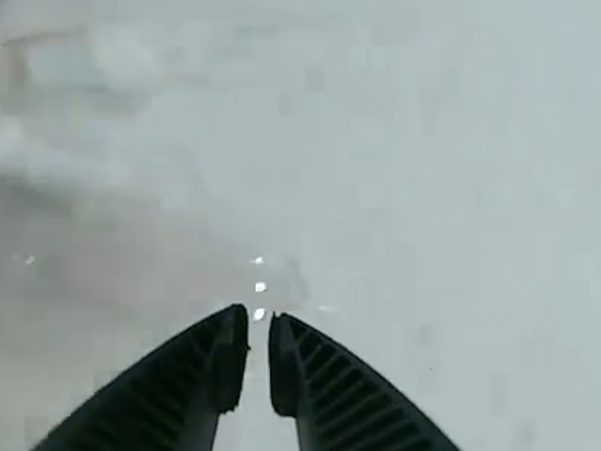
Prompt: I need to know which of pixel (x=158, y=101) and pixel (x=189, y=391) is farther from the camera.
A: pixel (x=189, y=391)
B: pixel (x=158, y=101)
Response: B

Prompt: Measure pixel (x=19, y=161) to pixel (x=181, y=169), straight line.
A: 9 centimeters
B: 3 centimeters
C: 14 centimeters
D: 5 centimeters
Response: D

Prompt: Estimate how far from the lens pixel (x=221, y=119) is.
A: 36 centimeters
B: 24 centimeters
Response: B

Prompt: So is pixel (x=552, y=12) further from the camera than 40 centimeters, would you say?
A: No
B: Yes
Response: A

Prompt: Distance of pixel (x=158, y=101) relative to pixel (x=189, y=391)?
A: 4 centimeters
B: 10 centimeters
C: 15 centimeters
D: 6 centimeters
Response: C

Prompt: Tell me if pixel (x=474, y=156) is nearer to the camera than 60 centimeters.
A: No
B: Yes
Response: B

